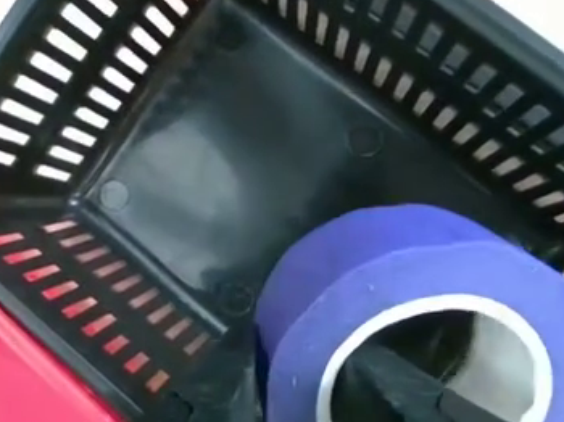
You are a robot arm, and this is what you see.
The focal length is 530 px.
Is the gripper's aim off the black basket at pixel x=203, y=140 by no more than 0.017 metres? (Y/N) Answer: N.
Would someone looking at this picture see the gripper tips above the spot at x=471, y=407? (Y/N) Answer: Y.
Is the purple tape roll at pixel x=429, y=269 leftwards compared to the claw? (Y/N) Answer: N.
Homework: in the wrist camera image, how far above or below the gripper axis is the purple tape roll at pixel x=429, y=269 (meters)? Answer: In the gripper's frame, the purple tape roll at pixel x=429, y=269 sits relative to its pointing line, up or down, at 0.025 metres up.
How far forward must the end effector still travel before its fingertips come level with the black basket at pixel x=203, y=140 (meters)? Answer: Looking down the gripper's axis, the fingertips are behind the black basket at pixel x=203, y=140 by 0.069 metres.
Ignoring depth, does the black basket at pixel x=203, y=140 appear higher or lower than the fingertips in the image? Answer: In the image, the black basket at pixel x=203, y=140 appears higher than the fingertips.
